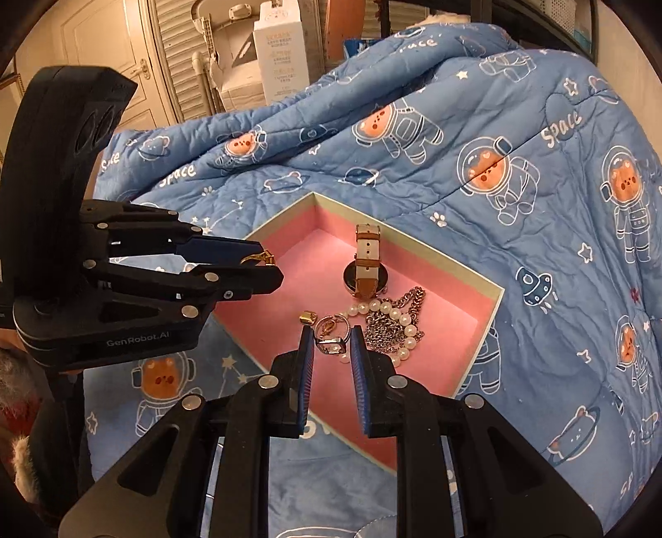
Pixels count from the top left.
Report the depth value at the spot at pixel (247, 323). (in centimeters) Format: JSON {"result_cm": 21.3}
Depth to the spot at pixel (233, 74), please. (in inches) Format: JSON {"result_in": 37.0}
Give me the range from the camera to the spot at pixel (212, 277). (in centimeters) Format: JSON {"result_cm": 11.3}
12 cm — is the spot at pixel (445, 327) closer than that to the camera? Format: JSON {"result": false}
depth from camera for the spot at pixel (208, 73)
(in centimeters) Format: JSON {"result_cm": 88.1}
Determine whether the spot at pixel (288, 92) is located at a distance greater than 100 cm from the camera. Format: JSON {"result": false}
